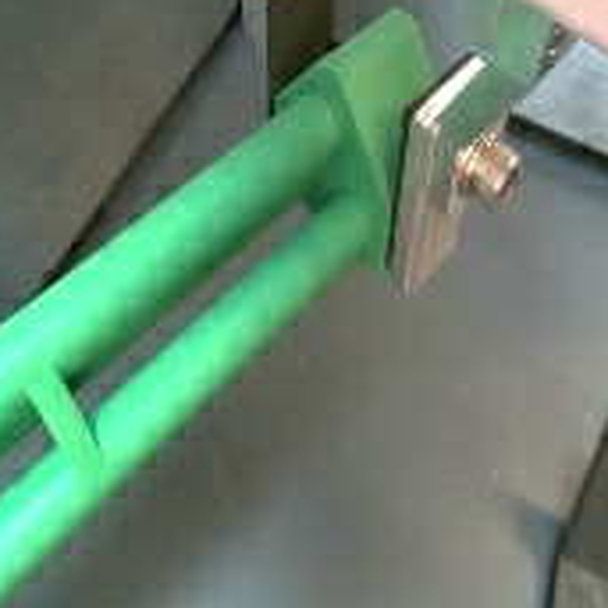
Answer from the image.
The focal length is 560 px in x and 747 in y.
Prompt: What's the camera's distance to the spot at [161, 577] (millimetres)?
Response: around 183 millimetres

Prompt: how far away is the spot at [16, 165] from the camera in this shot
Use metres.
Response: around 0.218 metres

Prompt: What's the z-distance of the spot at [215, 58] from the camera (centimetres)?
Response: around 29.3 centimetres

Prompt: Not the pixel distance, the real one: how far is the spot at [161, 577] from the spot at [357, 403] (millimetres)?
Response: around 82 millimetres

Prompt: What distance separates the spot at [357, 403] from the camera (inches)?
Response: around 8.3 inches

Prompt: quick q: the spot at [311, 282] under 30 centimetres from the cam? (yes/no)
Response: yes

